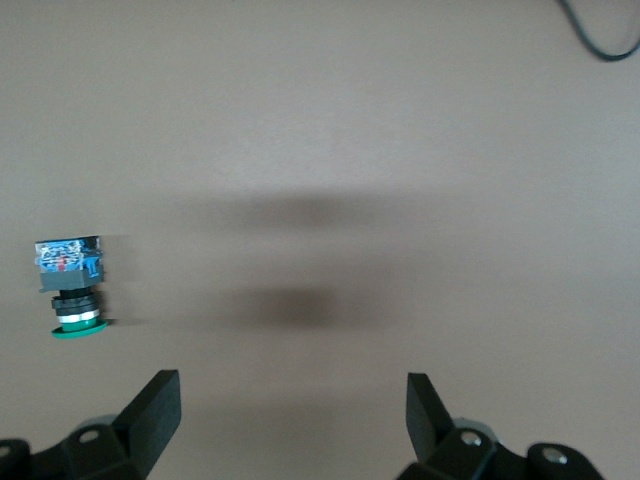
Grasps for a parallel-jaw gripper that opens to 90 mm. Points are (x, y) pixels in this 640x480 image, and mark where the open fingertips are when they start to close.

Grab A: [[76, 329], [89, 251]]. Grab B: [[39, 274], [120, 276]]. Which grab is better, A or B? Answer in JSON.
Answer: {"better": "B", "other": "finger_hits_object"}

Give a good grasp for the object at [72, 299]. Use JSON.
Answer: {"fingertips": [[55, 233], [104, 332]]}

